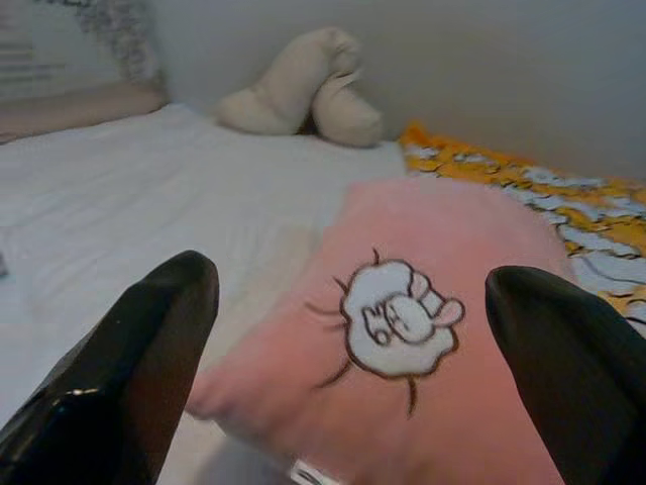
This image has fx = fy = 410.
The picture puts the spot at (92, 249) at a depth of 19.2 inches.
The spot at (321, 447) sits 8.3 inches from the camera.
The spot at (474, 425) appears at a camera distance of 8.1 inches.
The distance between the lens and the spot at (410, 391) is 8.4 inches.
